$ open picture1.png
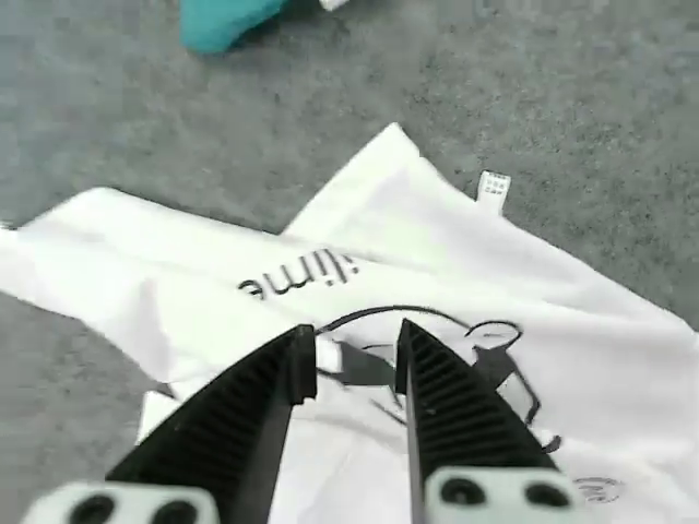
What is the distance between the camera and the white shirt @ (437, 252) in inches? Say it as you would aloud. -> Nine inches
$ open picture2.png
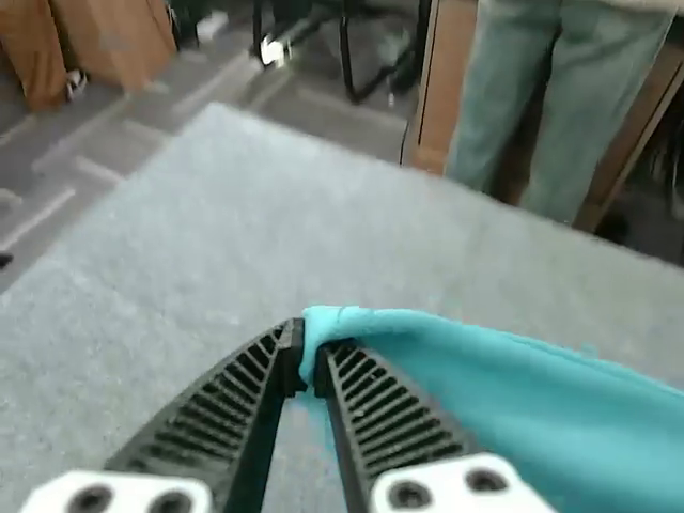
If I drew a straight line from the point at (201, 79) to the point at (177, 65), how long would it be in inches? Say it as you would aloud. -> Seven inches
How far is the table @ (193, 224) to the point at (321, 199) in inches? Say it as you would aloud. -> Six inches
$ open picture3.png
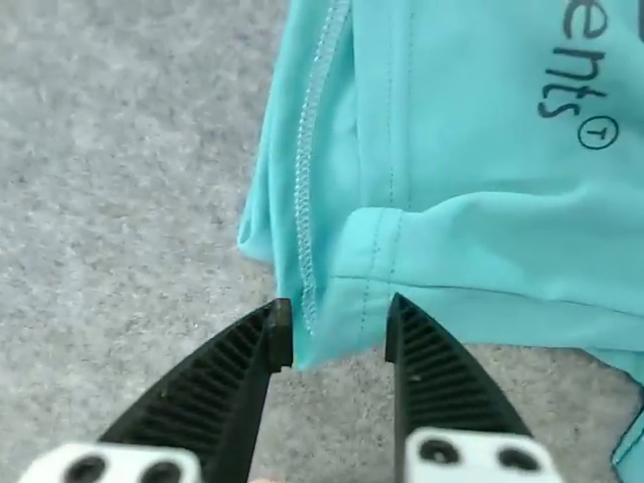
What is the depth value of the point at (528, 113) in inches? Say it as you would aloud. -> Five inches
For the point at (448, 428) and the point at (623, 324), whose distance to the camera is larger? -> The point at (623, 324)
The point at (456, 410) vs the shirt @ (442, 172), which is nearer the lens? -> The point at (456, 410)
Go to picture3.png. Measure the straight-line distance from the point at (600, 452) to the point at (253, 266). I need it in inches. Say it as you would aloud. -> Seven inches
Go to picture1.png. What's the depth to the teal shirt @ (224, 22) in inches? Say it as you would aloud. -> Seven inches
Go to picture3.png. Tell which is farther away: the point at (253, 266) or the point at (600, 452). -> The point at (600, 452)
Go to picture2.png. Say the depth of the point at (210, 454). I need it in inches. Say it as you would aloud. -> Three inches
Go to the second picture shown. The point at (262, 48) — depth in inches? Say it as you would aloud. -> Eighty-three inches
